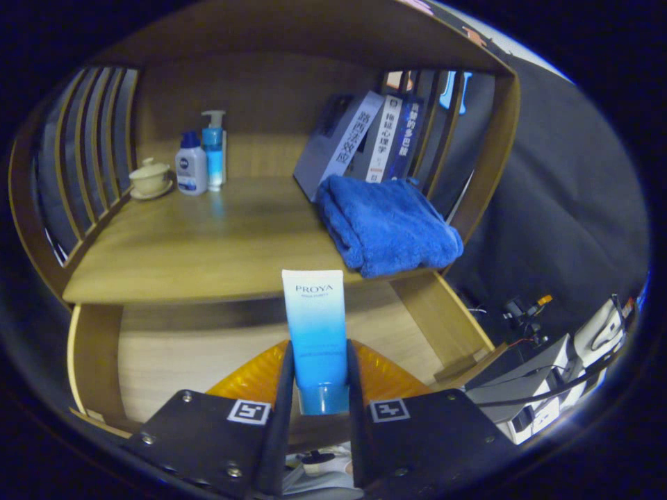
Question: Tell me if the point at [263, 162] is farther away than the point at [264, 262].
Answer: Yes.

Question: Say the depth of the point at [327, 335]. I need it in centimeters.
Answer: 12.0

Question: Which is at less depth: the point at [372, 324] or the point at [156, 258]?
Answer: point at [156, 258]

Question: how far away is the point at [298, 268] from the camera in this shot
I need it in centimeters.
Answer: 25.3

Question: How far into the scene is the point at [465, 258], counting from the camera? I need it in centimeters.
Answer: 110.4

